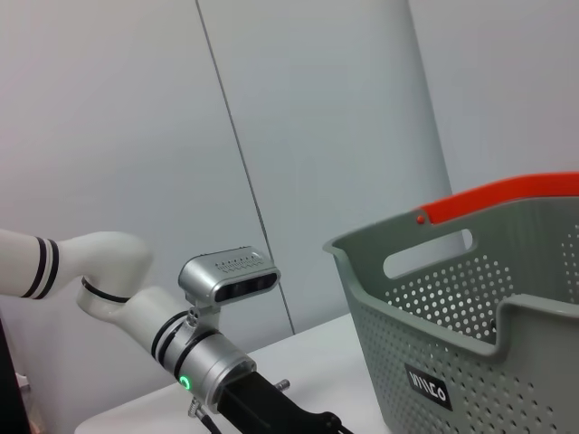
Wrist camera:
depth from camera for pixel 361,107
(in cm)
The camera is 92.4cm from pixel 361,107.

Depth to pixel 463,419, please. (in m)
Roughly 0.368m.

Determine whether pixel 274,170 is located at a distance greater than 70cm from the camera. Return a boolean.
true

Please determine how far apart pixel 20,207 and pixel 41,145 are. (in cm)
roughly 9.2cm

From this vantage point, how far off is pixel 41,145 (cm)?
77.5cm.

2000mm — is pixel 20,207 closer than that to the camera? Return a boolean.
true

